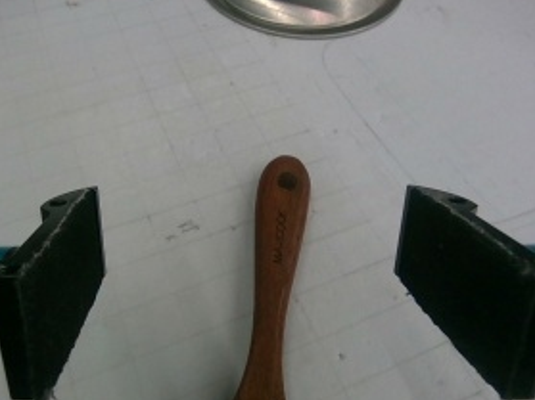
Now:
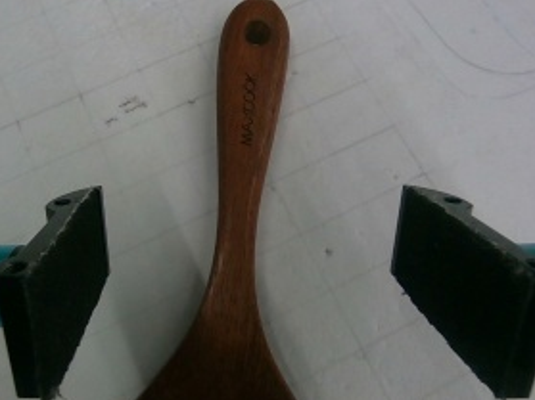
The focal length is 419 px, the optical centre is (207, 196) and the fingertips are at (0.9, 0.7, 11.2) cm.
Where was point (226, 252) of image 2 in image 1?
[261, 346]
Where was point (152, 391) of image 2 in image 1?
out of view
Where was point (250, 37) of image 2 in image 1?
[281, 184]
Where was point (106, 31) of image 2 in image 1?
[171, 170]
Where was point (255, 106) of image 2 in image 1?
[285, 234]
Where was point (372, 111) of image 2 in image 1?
[375, 244]
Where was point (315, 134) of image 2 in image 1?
[330, 259]
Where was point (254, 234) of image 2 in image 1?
[281, 335]
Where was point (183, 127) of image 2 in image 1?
[226, 246]
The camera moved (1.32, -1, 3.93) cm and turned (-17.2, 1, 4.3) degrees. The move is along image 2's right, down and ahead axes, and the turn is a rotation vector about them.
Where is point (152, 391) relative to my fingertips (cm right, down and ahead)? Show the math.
Same point in image 1: out of view, so can't triangulate
Estimated depth: about 11.2 cm
Right of the camera = (x - centre x) * depth / focal length = (152 - 207) * 11.2 / 419 = -1.5 cm
Down from the camera = (y - centre y) * depth / focal length = (391 - 196) * 11.2 / 419 = 5.2 cm
From the fingertips = (right, down, depth) - fingertips = (-1.5, 5.2, 11.2) - (0.9, 0.7, 11.2) = (-2.4, 4.5, 0.0) cm
Between the fingers? no
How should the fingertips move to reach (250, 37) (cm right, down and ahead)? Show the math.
Same point in image 1: (281, 184)
Lens distortion: small
With the camera's turn undone = (281, 184) rotated by (17.2, -1, -4.3) degrees = (271, 48)
Parallax in x = 271 - 250 = 21 px
Pixels from centre = 271 - 207 = 64 px
Depth = (focal length * move right - pixels from centre * move ahead) / parallax = (419 * 1.32 - 64 * 3.93) / 21 = (553.08 - 251.52) / 21 = 301.56 / 21 = 14.4 cm
Right of the camera = (x - centre x) * depth / focal length = (250 - 207) * 14.4 / 419 = 1.5 cm
Down from the camera = (y - centre y) * depth / focal length = (37 - 196) * 14.4 / 419 = -5.5 cm
From the fingertips = (right, down, depth) - fingertips = (1.5, -5.5, 14.4) - (0.9, 0.7, 11.2) = (0.6, -6.2, 3.2) cm
Between the fingers? no
